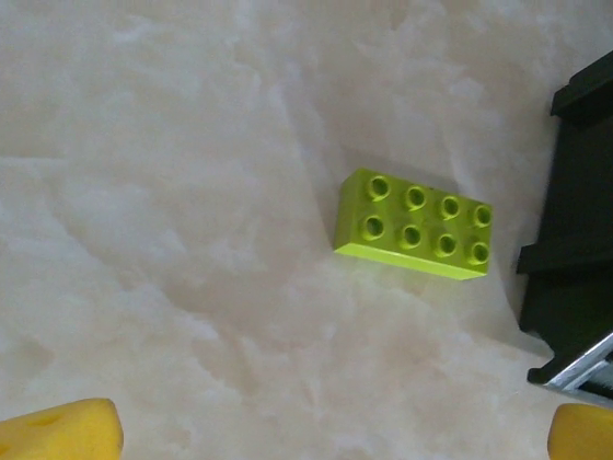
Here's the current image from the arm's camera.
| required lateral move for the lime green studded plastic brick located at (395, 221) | right |
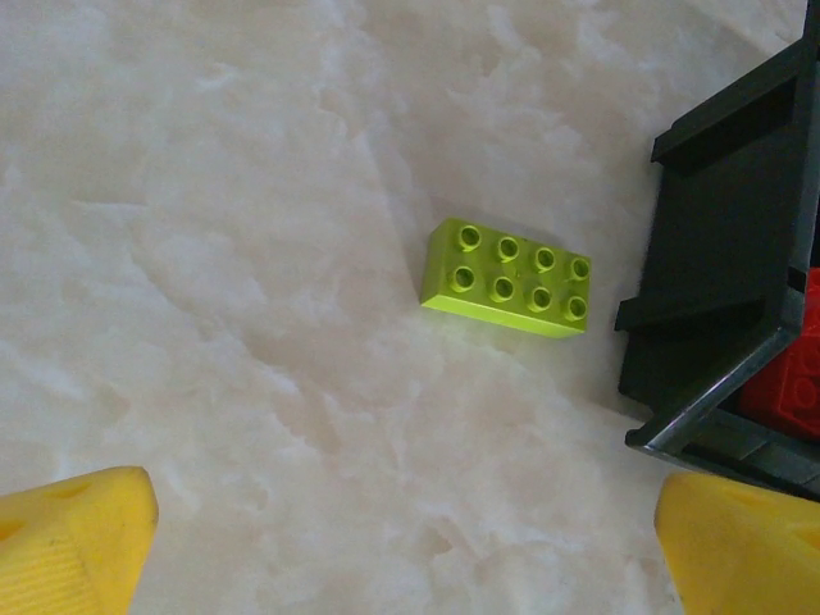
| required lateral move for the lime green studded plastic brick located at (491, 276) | right |
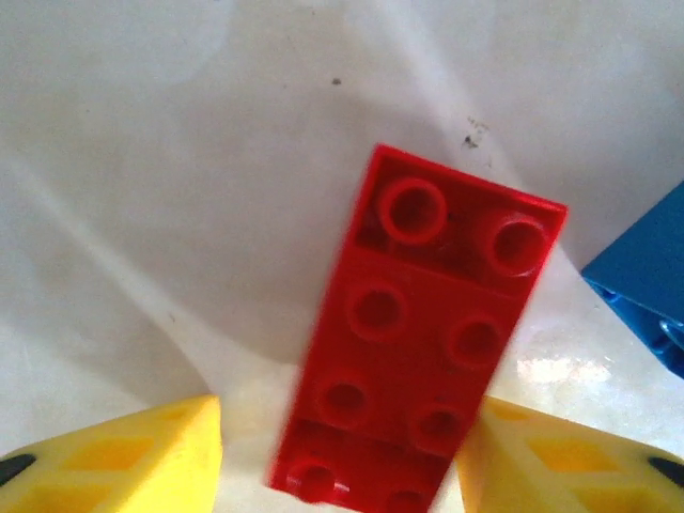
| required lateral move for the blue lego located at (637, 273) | right |
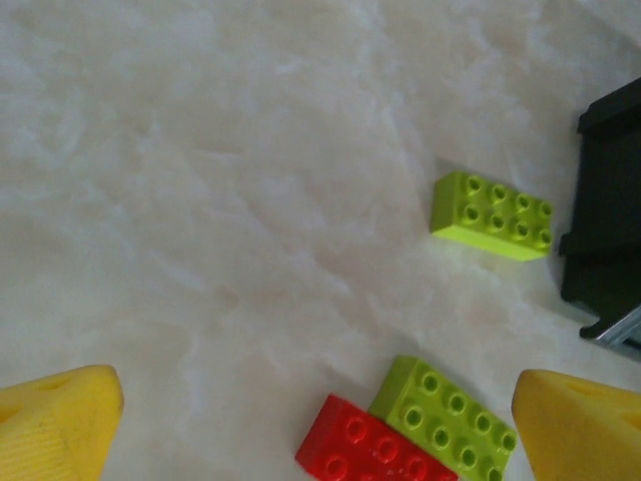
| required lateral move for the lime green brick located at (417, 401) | right |
